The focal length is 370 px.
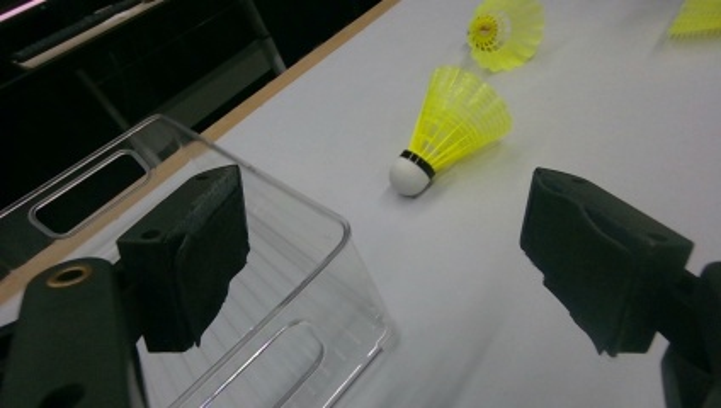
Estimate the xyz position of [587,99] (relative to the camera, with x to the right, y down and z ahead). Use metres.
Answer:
(0.164, -0.076, 0.265)

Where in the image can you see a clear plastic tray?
[281,281]

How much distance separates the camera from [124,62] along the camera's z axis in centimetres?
145.3

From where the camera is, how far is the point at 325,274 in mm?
129

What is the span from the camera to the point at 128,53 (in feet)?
4.769

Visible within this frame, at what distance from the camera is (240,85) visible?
5.940 ft

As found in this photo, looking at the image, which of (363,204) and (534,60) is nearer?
(363,204)

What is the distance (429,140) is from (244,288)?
0.153 metres

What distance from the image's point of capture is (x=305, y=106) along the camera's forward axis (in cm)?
41.0

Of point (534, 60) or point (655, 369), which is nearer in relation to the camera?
point (655, 369)

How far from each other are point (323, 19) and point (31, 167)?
1472mm

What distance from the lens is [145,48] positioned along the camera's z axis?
1.497 m

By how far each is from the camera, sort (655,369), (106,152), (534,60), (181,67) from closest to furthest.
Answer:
(655,369), (106,152), (534,60), (181,67)

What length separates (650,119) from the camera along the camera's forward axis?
0.232 metres

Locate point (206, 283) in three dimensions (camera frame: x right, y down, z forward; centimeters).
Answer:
(-3.4, 1.7, 8.0)

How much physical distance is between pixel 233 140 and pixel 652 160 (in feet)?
1.203

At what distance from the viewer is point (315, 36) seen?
79.25 inches

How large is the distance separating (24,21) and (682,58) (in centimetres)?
164.4
